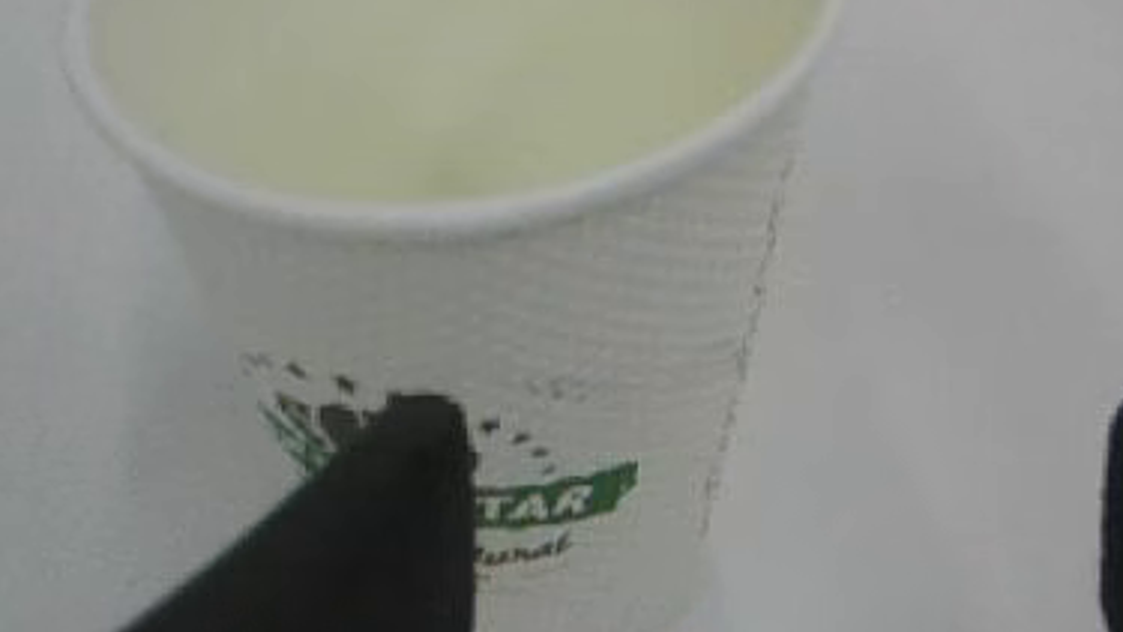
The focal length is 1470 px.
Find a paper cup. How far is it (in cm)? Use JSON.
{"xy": [271, 46], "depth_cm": 20.7}
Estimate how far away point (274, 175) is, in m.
0.21
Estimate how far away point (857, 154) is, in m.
0.33
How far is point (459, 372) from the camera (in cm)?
17.0
